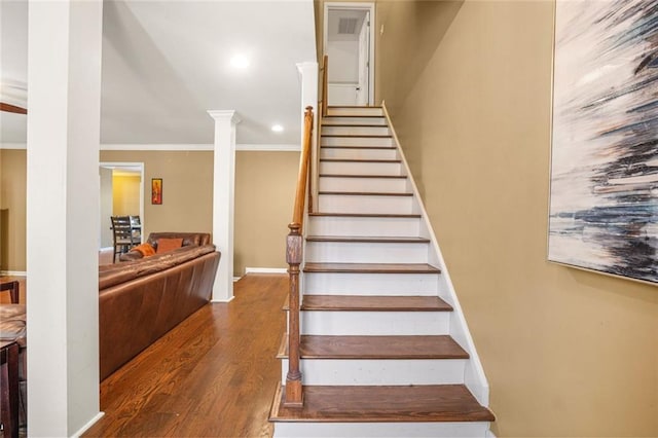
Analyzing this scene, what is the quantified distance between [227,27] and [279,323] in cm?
267

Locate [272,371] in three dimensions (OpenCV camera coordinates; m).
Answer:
(-0.40, 1.10, 2.21)

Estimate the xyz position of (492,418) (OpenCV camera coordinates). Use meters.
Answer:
(0.76, 0.92, 1.42)

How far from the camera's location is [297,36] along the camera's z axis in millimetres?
2381

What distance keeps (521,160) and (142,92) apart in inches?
149

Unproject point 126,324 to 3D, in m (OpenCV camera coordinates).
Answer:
(-1.45, 0.76, 2.21)

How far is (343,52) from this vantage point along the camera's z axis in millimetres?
6633

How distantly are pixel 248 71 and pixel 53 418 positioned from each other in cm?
279

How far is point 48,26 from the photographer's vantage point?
4.64ft

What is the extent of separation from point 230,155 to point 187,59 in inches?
58.6

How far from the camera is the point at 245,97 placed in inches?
138

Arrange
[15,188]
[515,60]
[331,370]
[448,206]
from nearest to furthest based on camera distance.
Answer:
[515,60], [331,370], [448,206], [15,188]

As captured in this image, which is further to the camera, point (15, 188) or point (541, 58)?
point (15, 188)

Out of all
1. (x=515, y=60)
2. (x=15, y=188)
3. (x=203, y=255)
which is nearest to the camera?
(x=515, y=60)

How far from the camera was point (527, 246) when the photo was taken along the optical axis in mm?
1194

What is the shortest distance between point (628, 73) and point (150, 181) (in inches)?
273

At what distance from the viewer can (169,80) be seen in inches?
122

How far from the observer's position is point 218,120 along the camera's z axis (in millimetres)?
4055

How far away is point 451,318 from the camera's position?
73.3 inches

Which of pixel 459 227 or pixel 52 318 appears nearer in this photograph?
pixel 52 318

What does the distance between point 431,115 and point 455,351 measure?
1673 millimetres

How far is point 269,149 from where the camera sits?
6016 millimetres

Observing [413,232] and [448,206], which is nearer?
[448,206]
